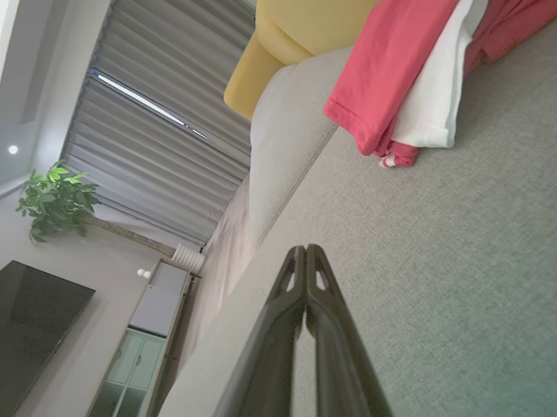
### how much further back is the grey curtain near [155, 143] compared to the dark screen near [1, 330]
Looks like 5.2ft.

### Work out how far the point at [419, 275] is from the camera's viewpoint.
The point at [419, 275] sits about 0.5ft away.

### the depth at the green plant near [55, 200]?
Looks like 9.5ft.

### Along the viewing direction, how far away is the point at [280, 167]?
Roughly 2.3ft from the viewpoint.

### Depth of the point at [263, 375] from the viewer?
Looks like 0.2ft.

